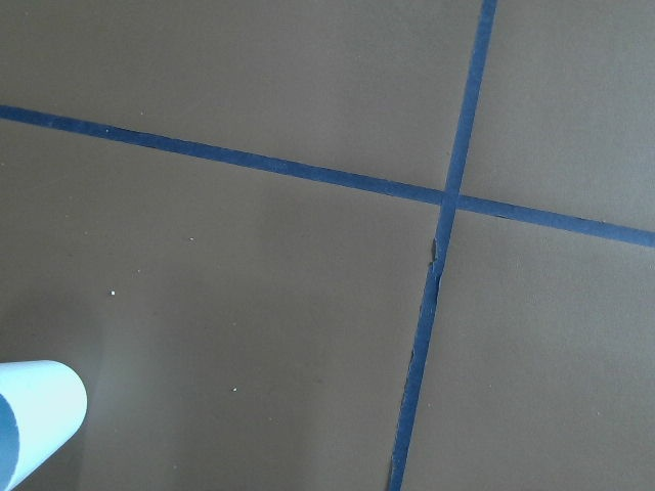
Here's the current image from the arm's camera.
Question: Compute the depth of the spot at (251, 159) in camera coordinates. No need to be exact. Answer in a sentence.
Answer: The picture puts the spot at (251, 159) at a depth of 13 inches.

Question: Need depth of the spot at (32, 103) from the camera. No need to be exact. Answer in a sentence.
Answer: The camera sees the spot at (32, 103) at a depth of 13 inches.

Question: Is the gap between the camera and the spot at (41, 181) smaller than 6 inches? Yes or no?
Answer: No

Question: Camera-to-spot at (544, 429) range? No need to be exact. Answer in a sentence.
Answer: The spot at (544, 429) sits 12 inches from the camera.

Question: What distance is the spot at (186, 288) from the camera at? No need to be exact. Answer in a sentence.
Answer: In this image, the depth of the spot at (186, 288) is roughly 13 inches.

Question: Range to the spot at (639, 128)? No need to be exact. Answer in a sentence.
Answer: The z-distance from the camera to the spot at (639, 128) is 13 inches.

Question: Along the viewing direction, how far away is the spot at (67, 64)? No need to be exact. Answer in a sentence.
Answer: The spot at (67, 64) is at a depth of 13 inches.

